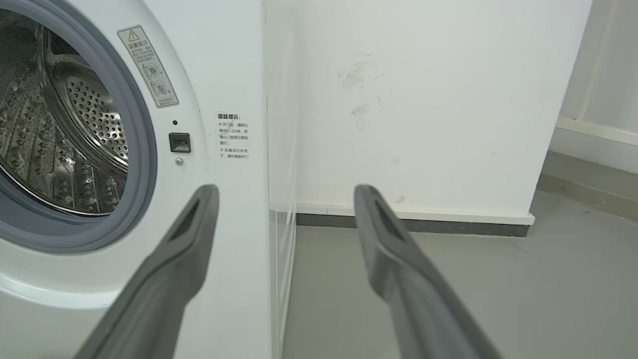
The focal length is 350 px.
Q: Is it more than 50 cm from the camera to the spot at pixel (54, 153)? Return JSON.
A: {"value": true}
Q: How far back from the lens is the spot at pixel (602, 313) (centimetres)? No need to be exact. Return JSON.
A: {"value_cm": 84}
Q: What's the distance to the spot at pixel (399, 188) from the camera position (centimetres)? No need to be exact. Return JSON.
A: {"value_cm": 106}
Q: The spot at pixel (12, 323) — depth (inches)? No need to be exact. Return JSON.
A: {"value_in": 19}
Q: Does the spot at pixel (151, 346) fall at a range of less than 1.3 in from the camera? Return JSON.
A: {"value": false}
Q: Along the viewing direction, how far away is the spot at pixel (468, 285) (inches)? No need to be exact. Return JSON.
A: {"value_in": 36}
